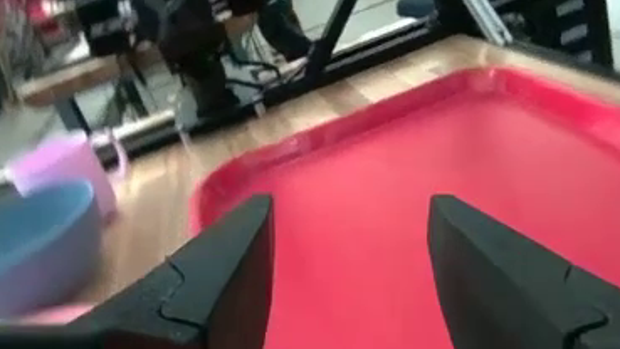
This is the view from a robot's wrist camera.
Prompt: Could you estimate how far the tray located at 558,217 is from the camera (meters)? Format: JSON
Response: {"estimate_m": 0.37}

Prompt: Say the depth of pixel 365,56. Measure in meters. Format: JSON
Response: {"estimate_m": 0.77}

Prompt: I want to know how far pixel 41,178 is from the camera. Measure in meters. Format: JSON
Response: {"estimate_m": 0.56}

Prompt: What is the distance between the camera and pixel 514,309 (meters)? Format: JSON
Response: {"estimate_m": 0.07}

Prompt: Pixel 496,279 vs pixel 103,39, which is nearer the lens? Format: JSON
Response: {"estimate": "pixel 496,279"}

